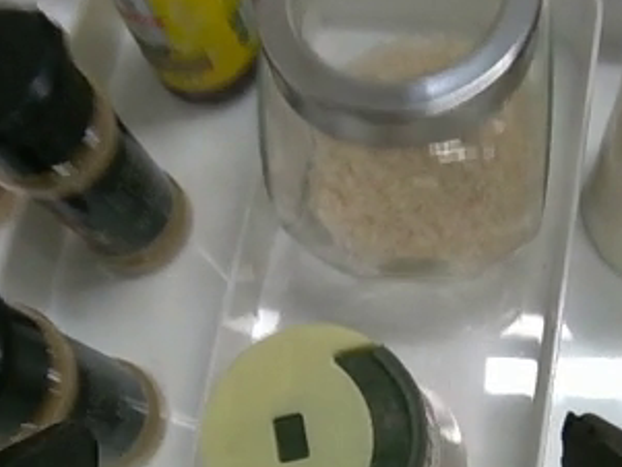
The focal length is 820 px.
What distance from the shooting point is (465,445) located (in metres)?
0.257

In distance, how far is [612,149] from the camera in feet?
0.762

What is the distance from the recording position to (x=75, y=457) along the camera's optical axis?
140mm

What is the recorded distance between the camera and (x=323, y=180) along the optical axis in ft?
0.807

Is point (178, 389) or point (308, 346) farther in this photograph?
point (178, 389)

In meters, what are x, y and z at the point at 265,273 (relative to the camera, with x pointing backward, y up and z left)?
(-0.291, -0.015, 0.016)

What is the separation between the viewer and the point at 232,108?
318 millimetres

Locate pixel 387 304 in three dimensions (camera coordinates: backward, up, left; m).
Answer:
(-0.279, -0.025, -0.026)

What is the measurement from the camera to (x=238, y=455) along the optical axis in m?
0.162

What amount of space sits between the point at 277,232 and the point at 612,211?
4.54 inches

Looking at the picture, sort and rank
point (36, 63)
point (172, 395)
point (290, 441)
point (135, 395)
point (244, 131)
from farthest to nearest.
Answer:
1. point (244, 131)
2. point (172, 395)
3. point (135, 395)
4. point (36, 63)
5. point (290, 441)

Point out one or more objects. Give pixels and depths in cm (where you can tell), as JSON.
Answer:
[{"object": "pale cream-lidded bottle", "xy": [321, 441], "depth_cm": 15.9}, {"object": "wide clear silver-lidded jar", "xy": [406, 87]}]

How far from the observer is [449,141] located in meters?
0.208

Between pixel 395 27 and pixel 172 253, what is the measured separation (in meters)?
0.119

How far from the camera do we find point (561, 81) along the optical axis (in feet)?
0.973

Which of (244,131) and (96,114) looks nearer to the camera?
(96,114)

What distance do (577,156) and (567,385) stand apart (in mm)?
78

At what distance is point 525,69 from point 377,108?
0.038 meters
